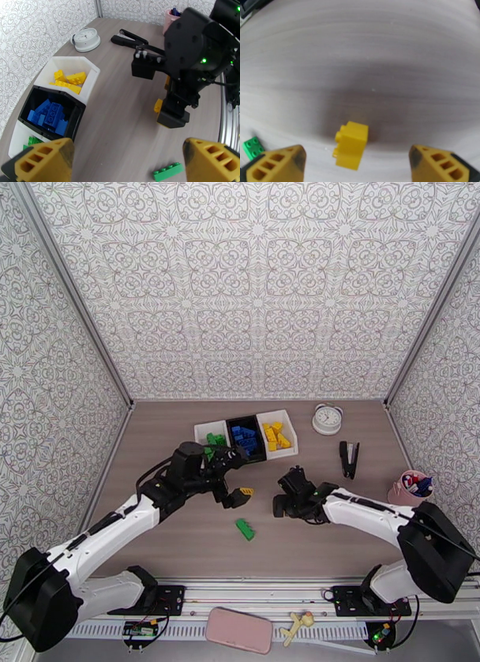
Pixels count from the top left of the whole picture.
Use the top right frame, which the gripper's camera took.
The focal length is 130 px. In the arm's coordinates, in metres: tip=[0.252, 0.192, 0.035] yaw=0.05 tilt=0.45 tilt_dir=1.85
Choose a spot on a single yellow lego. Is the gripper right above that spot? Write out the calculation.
Single yellow lego: at (351, 144)
Spot straight below the gripper: (362, 154)
Offset right in the picture ≈ -0.007 m
Offset up in the picture ≈ 0.010 m
Picture right, in the arm's axes = (cos(yaw), sin(yaw)) = (cos(0.05), sin(0.05)) = (0.999, 0.050)
Picture up, in the arm's axes = (-sin(yaw), cos(yaw)) = (-0.050, 0.999)
Move = offset right * picture right + offset up * picture up = -0.007 * (0.999, 0.050) + 0.010 * (-0.050, 0.999) = (-0.007, 0.010) m
Target = tip + move = (0.252, 0.192) + (-0.007, 0.010) = (0.245, 0.202) m
Length of the move = sqrt((-0.007)^2 + 0.010^2) = 0.012 m
Lined up (within 0.02 m)? 0.012 < 0.02, so yes
